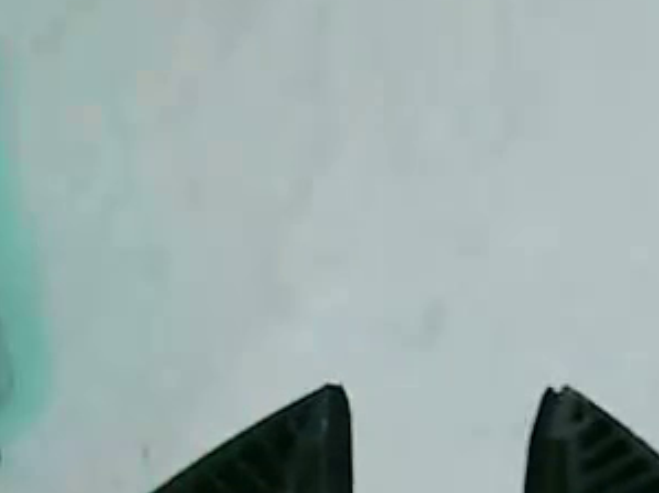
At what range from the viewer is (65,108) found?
0.800 ft

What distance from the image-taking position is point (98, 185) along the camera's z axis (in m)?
0.249

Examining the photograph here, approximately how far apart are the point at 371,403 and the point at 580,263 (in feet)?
0.222

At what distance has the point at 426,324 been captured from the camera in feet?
0.860

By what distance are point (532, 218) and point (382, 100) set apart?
0.050 metres

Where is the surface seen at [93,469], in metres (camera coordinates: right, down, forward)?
(-0.063, 0.060, 0.270)

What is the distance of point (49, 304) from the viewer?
0.843 ft

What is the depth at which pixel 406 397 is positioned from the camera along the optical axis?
26.8 centimetres

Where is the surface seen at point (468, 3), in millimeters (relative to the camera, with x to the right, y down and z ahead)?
(33, -58, 239)

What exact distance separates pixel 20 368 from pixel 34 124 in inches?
2.48

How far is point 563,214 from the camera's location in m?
0.254

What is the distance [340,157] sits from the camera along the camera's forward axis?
0.249 metres

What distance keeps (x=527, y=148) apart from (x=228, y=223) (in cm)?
7.8

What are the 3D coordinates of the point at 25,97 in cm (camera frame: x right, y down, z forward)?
(-7.1, -3.5, 24.2)

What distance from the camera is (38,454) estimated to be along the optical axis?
268 millimetres

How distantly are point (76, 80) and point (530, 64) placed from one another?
10.9cm

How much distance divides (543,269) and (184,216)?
0.094 m

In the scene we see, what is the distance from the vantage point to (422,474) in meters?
0.274
